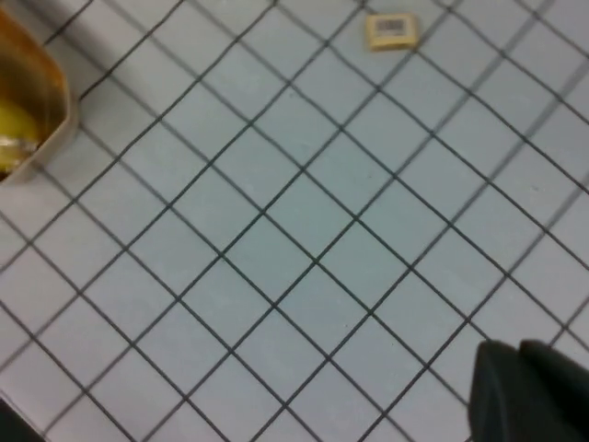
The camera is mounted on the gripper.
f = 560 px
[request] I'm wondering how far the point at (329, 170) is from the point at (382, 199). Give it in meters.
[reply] About 0.041 meters, straight-line.
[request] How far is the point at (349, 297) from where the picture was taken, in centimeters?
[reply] Estimated at 37.4 centimeters.
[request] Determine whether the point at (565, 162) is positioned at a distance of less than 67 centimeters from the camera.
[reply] yep
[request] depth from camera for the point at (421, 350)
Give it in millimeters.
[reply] The depth is 370 millimeters.
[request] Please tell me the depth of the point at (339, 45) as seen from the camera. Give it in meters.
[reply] The camera is 0.402 meters from the point at (339, 45).
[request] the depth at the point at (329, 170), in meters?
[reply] Looks like 0.387 meters.
